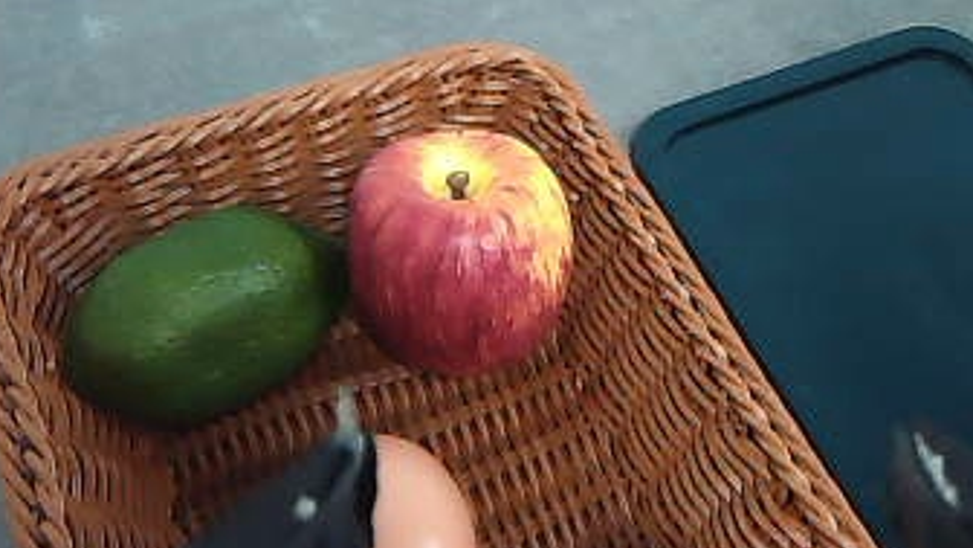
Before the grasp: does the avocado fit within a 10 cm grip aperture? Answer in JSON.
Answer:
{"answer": true}
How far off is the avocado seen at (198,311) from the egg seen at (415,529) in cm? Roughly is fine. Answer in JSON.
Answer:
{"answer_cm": 9}
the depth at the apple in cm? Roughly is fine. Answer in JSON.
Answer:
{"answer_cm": 39}
